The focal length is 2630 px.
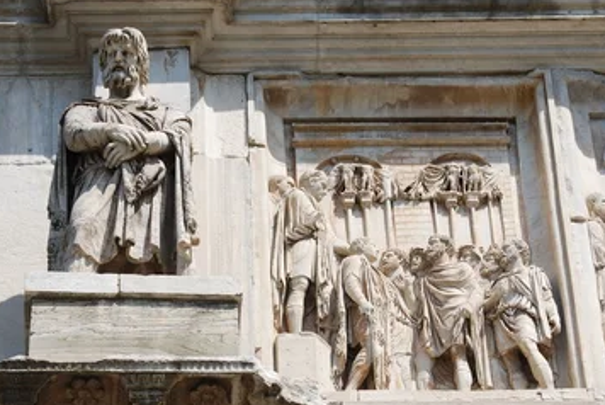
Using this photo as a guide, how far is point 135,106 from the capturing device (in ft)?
50.2

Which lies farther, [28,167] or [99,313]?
[28,167]

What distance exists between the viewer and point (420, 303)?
1569 centimetres

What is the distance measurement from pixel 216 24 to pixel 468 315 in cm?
261

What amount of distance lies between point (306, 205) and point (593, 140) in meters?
1.97

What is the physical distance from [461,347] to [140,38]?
104 inches

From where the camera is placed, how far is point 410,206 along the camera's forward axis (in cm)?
1629

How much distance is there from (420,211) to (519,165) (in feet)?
2.47

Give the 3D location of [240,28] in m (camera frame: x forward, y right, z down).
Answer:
(16.77, -0.40, -1.11)

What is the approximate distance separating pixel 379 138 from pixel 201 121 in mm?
1145

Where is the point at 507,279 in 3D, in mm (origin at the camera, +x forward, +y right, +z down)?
(15710, 1222, 461)

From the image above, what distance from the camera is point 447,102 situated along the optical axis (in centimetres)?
1681

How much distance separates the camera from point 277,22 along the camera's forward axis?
16760mm

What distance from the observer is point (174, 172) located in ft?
48.8

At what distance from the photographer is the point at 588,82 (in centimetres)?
1688

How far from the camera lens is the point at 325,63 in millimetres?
16807

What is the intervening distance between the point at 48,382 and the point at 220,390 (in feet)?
2.77

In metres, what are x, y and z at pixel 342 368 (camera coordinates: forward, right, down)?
(15.38, 0.23, 0.97)

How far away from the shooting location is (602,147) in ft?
54.8

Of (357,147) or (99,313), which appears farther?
(357,147)
